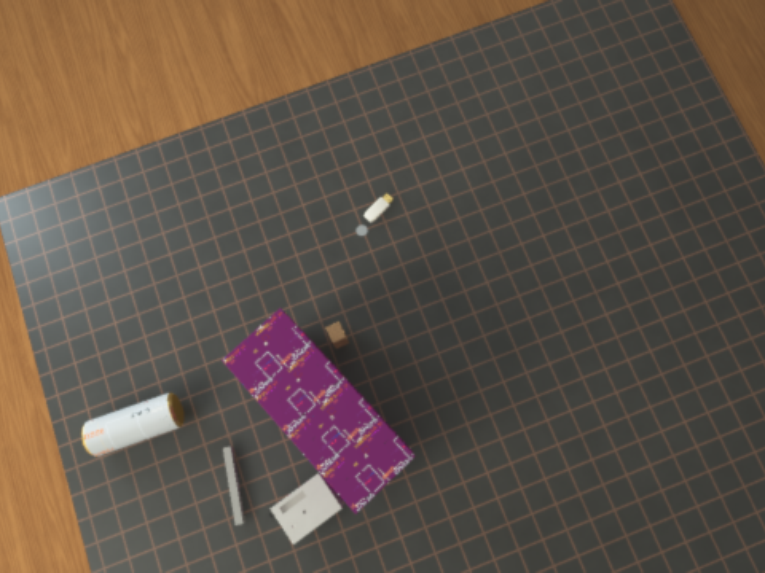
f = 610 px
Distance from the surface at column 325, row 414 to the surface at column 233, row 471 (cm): 24.4
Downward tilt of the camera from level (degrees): 78
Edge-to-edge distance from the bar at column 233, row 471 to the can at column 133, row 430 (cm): 6.9
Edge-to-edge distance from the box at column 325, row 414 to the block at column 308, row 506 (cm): 2.1
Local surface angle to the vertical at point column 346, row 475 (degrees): 90
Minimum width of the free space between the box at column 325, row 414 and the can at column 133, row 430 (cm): 11.7
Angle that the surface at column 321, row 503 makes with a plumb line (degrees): 90
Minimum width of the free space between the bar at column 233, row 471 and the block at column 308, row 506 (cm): 4.8
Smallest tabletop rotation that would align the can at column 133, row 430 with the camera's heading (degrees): 73
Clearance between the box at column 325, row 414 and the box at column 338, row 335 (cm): 1.9
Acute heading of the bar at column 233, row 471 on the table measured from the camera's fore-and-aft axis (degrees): 10
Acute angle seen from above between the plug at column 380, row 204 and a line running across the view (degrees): 46
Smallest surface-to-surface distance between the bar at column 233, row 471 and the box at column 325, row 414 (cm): 9.5
